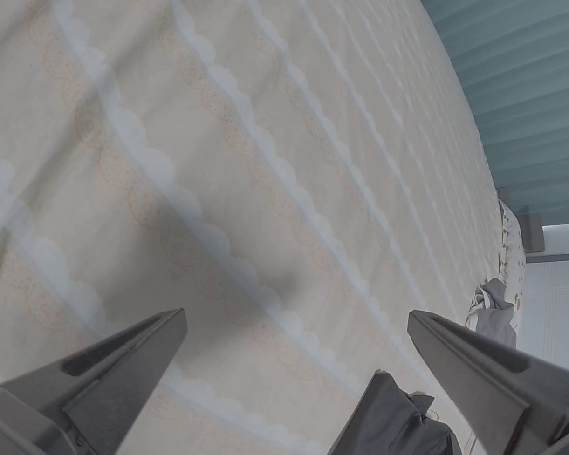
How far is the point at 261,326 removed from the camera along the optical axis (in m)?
0.166

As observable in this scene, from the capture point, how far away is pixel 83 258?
0.104m

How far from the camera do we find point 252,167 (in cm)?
16.7

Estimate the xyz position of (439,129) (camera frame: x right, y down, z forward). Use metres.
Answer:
(0.335, -0.206, 0.438)

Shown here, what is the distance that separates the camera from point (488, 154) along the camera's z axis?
1.169 m

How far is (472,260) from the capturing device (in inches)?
20.91

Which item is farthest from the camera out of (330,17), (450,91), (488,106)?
(488,106)

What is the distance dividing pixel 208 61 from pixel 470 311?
0.716 m

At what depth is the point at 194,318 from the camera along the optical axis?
0.453 ft

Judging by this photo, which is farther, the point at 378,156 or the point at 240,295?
the point at 378,156

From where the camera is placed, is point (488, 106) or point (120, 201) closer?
point (120, 201)

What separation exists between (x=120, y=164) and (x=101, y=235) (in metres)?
0.040

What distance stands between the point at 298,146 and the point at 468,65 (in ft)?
4.741

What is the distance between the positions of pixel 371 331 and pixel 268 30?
31.6 cm

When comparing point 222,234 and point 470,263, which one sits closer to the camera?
point 222,234

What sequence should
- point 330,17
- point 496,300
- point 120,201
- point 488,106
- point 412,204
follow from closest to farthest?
point 120,201
point 330,17
point 412,204
point 496,300
point 488,106

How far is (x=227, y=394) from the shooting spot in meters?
0.146

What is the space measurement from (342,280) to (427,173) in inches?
10.75

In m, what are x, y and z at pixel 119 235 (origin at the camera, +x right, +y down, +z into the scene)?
(-0.088, 0.006, 0.116)

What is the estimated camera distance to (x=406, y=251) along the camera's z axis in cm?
29.6

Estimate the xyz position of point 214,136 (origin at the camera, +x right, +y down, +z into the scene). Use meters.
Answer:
(-0.047, -0.059, 0.150)

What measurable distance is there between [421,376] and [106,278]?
0.430 m

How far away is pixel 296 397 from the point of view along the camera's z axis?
18.1 centimetres
